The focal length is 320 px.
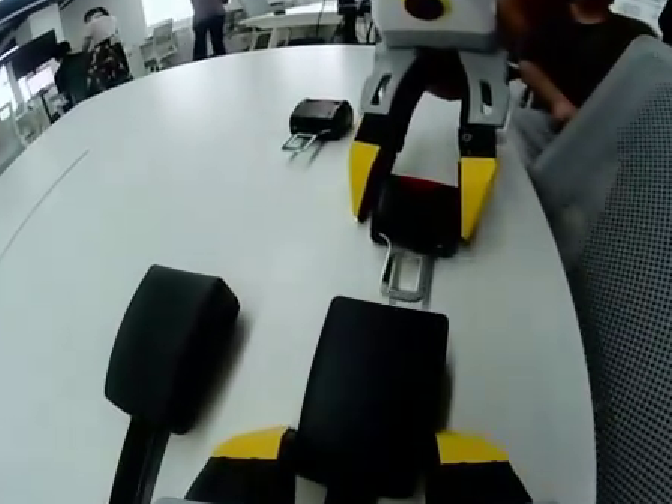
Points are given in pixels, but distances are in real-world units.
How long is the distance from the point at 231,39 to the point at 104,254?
4.238 metres

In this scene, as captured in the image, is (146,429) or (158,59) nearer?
(146,429)

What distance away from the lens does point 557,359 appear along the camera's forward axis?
0.430ft

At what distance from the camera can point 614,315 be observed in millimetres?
140

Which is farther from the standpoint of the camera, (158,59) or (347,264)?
(158,59)

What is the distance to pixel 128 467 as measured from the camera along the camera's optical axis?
0.317ft

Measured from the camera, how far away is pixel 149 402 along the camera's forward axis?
0.348ft

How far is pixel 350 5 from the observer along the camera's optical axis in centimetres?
74.5

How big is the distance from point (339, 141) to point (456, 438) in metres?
0.248

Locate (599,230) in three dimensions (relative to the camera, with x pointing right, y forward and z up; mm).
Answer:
(191, 173, 21)

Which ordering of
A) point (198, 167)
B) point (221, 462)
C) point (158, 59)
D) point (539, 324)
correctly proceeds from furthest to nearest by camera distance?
point (158, 59), point (198, 167), point (539, 324), point (221, 462)

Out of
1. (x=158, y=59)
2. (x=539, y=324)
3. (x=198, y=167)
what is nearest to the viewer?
(x=539, y=324)

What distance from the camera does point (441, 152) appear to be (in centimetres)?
25.8

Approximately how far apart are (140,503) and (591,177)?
1.166 feet

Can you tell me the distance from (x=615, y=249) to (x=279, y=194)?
0.242 metres

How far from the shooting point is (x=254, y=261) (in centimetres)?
18.3

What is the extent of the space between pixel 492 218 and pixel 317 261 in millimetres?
125

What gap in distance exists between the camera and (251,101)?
14.21 inches

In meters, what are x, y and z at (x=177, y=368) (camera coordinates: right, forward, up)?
(-0.067, 0.114, -0.047)

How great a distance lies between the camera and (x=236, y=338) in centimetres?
15.0

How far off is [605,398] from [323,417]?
0.560ft

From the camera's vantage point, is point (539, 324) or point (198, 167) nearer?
point (539, 324)

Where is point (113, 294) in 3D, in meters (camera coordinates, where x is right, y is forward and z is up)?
(-0.148, 0.171, -0.025)
